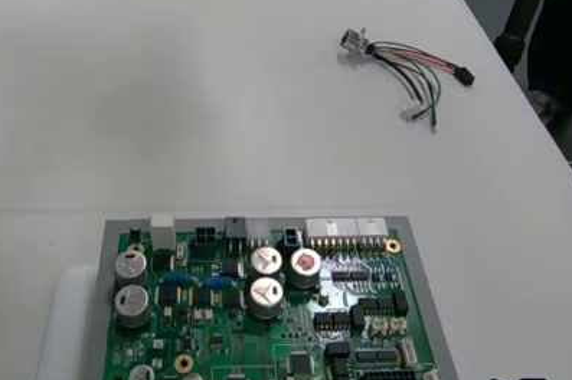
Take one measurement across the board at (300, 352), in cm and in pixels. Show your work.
True size ~ 17.1 cm
Endpoints: (104, 361), (430, 347)
Size in pixels = sqrt((430 - 104)**2 + (361 - 347)**2) = 326 px
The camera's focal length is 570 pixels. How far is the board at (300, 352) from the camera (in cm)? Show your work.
Distance from the camera = focal length * true size / size in pixels = 570 * 17.1 / 326 = 29.9 cm
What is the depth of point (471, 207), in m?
0.559
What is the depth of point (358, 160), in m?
0.600
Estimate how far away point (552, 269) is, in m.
0.508
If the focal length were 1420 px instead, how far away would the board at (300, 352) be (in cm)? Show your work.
Distance from the camera = focal length * true size / size in pixels = 1420 * 17.1 / 326 = 74.5 cm
